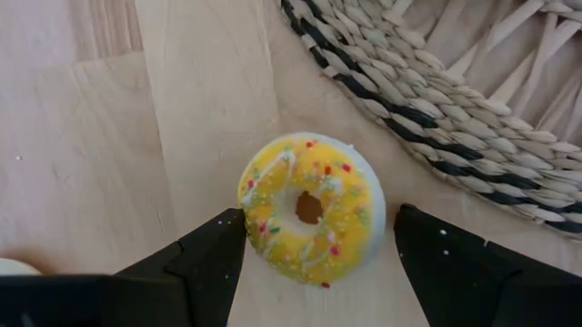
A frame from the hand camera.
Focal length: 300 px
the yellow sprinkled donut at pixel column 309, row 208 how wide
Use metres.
0.046 metres
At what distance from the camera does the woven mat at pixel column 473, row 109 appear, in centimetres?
9.5 centimetres
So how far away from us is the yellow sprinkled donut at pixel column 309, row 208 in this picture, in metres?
0.094 metres
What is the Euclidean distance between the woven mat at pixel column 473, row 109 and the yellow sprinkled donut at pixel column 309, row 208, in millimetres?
62 millimetres
